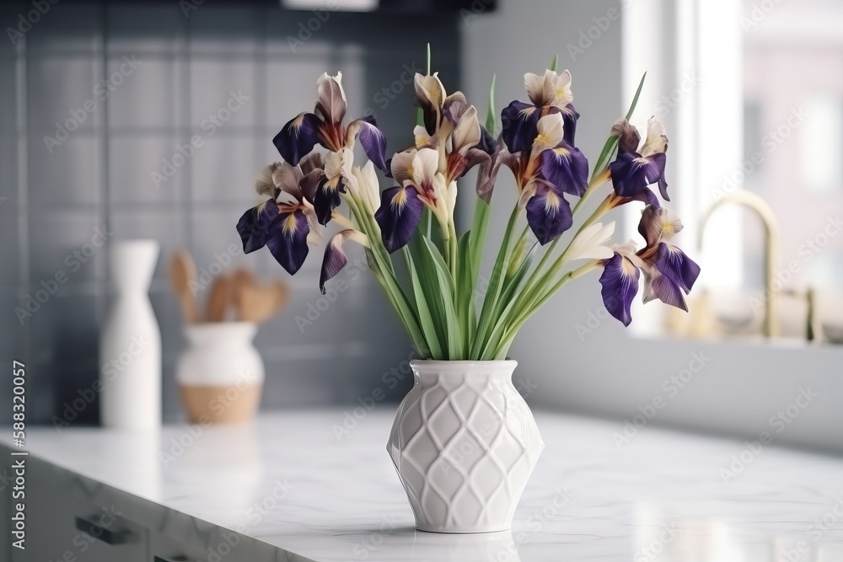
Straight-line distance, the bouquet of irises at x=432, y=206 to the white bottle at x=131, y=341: 0.97 m.
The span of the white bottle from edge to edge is 0.09 m.
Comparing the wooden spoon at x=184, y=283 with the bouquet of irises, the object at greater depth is the wooden spoon.
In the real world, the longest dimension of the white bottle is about 0.27 m.
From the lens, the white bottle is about 2.34 m away.
